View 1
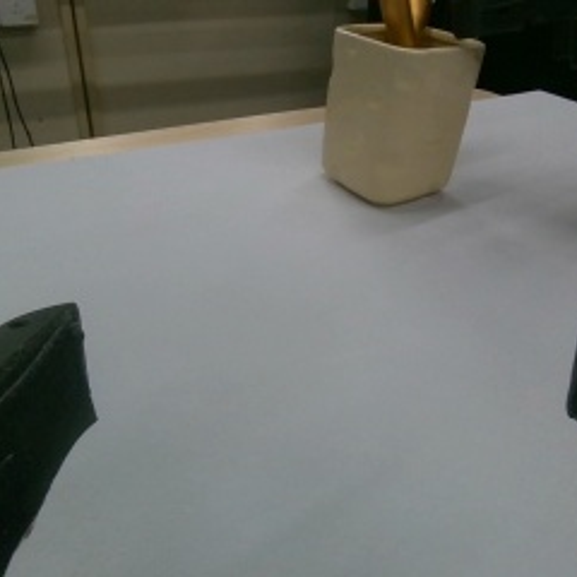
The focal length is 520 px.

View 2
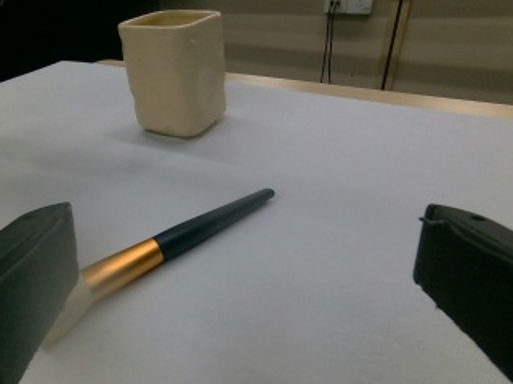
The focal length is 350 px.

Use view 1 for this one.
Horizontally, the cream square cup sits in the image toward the right.
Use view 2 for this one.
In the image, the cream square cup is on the left.
